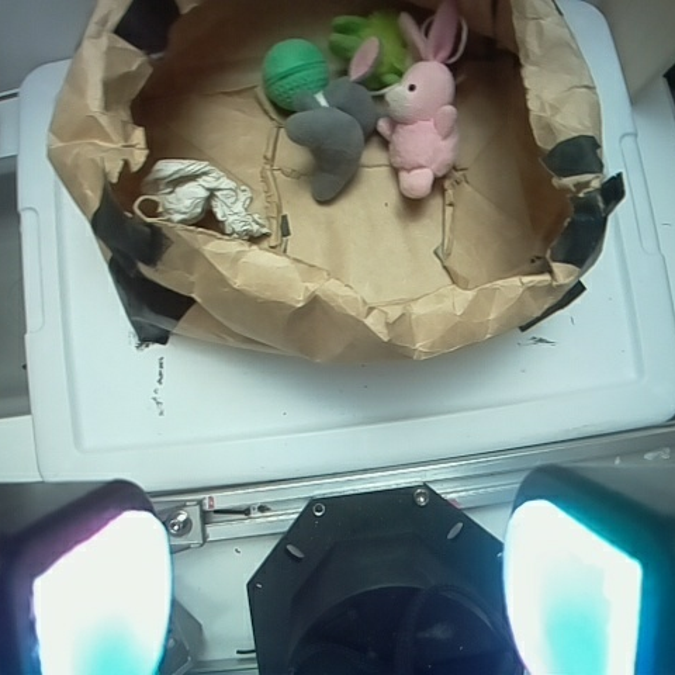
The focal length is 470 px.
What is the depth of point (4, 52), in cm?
29.6
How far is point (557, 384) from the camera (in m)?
0.286
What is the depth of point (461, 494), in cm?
27.9
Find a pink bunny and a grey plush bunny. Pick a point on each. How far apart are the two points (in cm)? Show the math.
Pink bunny: pixel (418, 127), depth ≈ 26.7 cm
Grey plush bunny: pixel (333, 125), depth ≈ 26.2 cm
Offset across the image ≈ 4.9 cm
Depth offset = 26.7 - 26.2 = 0.5 cm
Total distance = √(offset across the image² + depth offset²) = √(4.9² + 0.5²) = 4.9 cm
